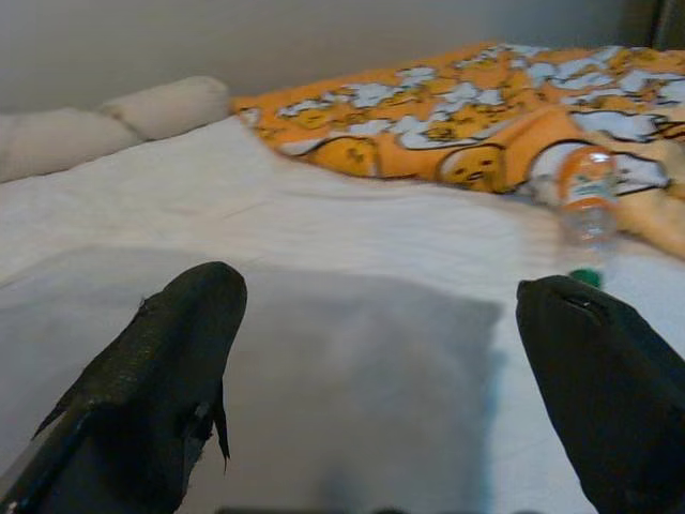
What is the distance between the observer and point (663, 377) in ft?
0.201

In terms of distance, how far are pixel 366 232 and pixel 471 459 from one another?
0.378 m

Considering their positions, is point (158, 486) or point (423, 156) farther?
point (423, 156)

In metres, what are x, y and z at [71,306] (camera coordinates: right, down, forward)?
(-0.163, 0.028, 0.261)

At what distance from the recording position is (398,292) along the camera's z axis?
0.277 m

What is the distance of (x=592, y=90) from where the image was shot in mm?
830

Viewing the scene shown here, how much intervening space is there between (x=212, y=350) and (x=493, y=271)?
423 mm

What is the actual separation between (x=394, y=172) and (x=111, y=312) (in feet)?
1.635

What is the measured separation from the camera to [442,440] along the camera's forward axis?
0.689 ft

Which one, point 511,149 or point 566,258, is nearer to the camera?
point 566,258

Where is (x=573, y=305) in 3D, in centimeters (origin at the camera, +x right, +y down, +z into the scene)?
(4.2, 0.8, 7.9)

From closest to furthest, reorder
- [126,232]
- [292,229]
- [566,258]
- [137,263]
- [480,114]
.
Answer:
[137,263] → [566,258] → [292,229] → [126,232] → [480,114]

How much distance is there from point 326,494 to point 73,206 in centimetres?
82.6

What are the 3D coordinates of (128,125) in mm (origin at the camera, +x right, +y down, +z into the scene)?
(-514, -319, 1041)

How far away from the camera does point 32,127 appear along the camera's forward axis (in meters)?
0.983

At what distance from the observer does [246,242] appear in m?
0.601

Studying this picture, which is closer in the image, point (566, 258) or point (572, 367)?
point (572, 367)

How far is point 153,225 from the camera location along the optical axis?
0.694 m

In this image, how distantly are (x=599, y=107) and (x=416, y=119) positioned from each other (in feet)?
1.046

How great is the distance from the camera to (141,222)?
0.708m

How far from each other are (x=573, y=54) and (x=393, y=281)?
1.071 m

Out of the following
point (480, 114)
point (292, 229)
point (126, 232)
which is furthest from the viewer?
point (480, 114)

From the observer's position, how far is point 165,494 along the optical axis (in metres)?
0.068
